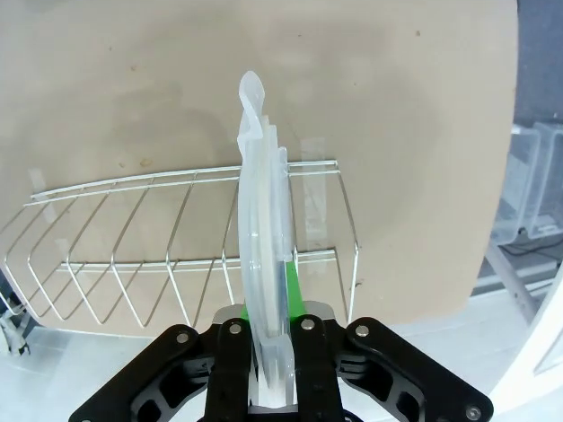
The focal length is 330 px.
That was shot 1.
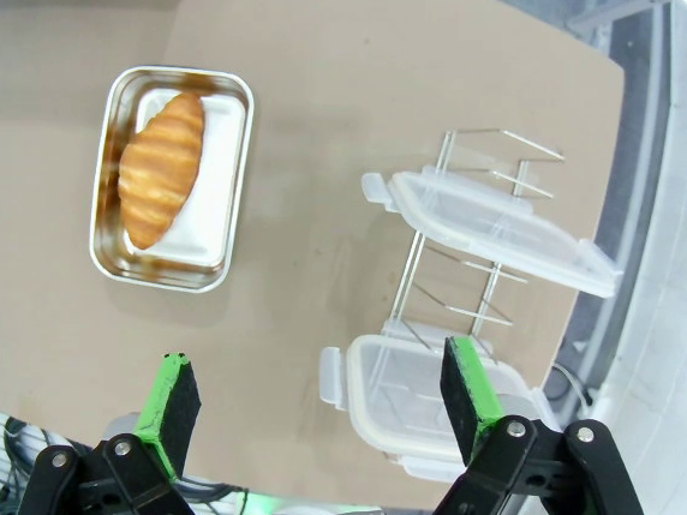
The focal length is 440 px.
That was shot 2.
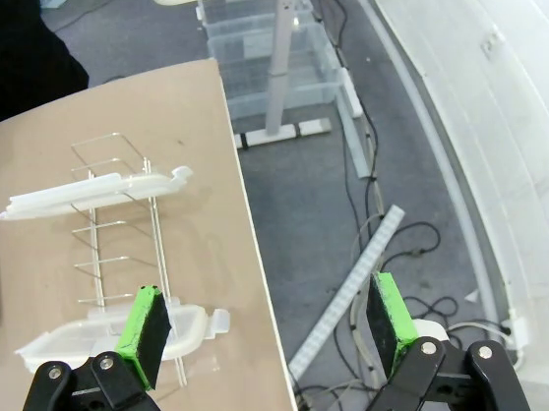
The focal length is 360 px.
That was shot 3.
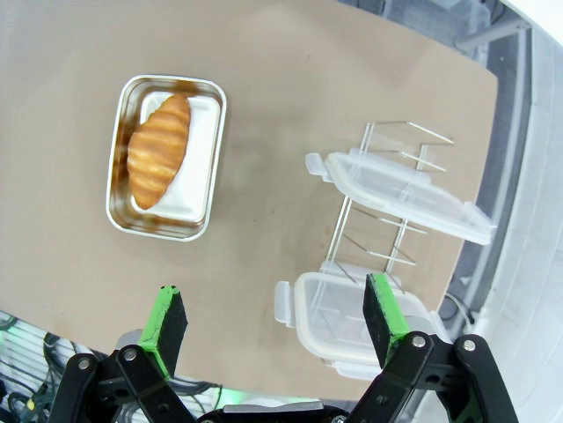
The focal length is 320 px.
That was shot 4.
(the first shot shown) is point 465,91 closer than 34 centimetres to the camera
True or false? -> True
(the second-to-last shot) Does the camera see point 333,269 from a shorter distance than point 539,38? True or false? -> False
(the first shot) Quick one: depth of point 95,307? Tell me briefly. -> Estimated at 34.5 centimetres.
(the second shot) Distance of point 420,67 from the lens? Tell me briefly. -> Approximately 40.8 centimetres.
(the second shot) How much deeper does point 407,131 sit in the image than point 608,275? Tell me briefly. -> Point 407,131 is farther by 9.9 centimetres.
